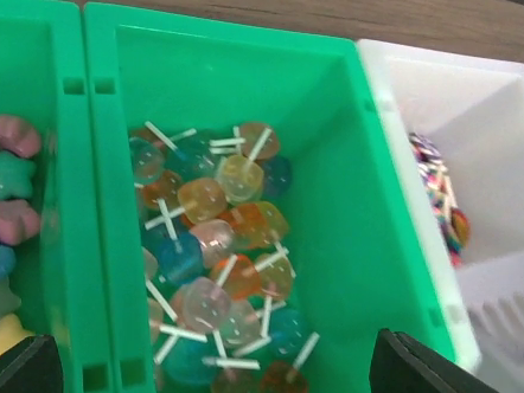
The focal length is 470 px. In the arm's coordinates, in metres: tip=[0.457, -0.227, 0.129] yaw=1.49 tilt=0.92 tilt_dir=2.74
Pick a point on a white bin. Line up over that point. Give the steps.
White bin: pixel (479, 107)
Spot straight below the gripper: (167, 372)
Gap right in the picture: about 0.193 m
Gap up in the picture: about 0.148 m
Picture right, in the arm's axes = (cos(yaw), sin(yaw)) = (cos(1.49), sin(1.49)) = (0.081, 0.997)
Picture up, in the arm's axes = (-sin(yaw), cos(yaw)) = (-0.997, 0.081)
Move = gap right * picture right + gap up * picture up = 0.193 * (0.081, 0.997) + 0.148 * (-0.997, 0.081) = (-0.132, 0.204) m
New position = tip + move = (0.457, -0.227) + (-0.132, 0.204) = (0.325, -0.023) m
Distance to move = sqrt((-0.132)^2 + 0.204^2) = 0.243 m
Already lined up (within 0.02 m)? 0.243 >= 0.02, so no
